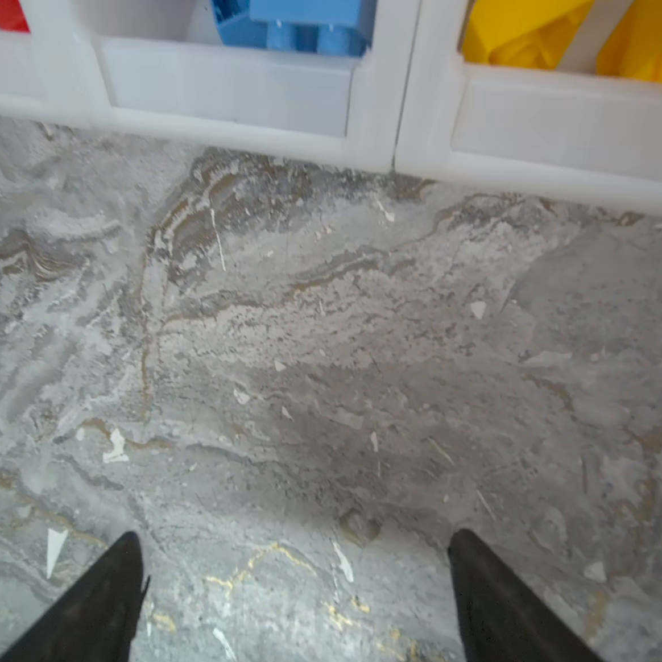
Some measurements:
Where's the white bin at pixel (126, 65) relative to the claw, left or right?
left
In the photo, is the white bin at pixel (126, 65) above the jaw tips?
yes
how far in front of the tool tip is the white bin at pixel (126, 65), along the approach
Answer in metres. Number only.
0.096
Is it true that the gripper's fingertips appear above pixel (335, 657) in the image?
yes
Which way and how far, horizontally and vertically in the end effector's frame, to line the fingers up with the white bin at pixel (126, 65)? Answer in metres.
left 0.056, up 0.106
